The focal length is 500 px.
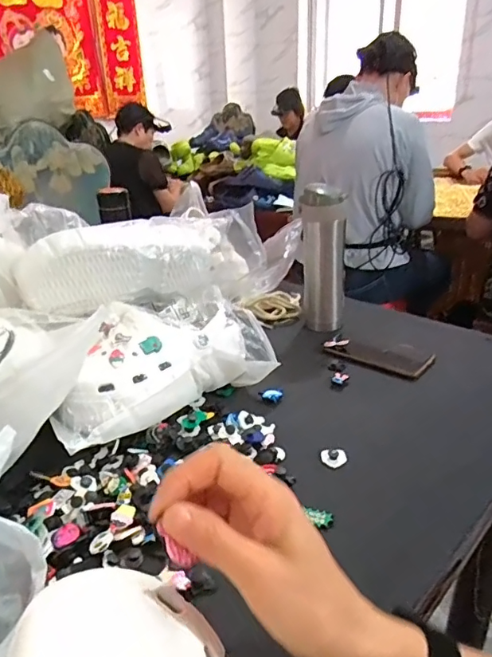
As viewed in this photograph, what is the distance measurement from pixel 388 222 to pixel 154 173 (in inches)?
50.14

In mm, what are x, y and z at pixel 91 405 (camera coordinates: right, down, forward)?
(-166, 83, 533)

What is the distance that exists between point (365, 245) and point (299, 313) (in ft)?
2.389

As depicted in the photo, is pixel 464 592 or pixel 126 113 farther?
pixel 126 113

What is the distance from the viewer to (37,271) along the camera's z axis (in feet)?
2.074

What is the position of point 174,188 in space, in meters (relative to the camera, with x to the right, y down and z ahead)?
(-0.370, -0.725, 2.573)

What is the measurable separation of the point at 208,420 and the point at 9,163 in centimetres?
121.6

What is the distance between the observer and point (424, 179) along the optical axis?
1.445m

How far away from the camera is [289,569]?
246 mm

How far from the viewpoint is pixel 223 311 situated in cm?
66.7

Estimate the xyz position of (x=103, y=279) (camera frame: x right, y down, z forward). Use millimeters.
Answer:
(-189, -65, 657)

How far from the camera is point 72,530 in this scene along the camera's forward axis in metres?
0.438

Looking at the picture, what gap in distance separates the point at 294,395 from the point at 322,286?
22.1cm

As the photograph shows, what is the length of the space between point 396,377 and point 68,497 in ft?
1.401

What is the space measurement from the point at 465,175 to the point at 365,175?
1504mm

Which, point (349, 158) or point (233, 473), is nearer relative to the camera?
point (233, 473)

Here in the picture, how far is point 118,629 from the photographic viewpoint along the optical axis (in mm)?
255

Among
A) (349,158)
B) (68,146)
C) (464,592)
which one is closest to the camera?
(464,592)

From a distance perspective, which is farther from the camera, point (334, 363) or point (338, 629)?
point (334, 363)

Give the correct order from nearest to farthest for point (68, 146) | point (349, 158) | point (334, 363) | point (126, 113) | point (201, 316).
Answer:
point (201, 316) < point (334, 363) < point (349, 158) < point (68, 146) < point (126, 113)

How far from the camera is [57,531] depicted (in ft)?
1.444

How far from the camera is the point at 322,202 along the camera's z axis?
0.728 m

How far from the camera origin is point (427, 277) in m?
1.724
